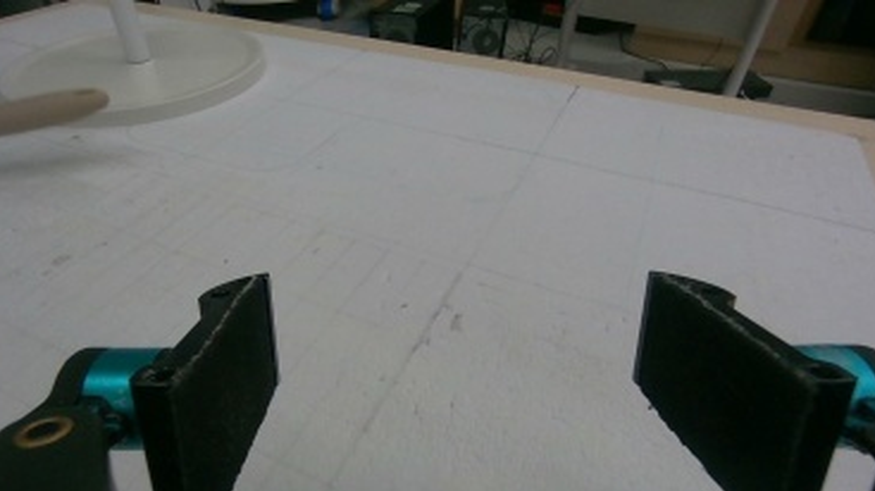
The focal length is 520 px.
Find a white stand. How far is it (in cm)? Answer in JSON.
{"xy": [172, 70], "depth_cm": 42.3}
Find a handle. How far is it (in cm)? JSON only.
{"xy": [17, 115], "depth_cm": 30.8}
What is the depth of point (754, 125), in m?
0.37
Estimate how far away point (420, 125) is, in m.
0.37
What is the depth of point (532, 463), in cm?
17.8
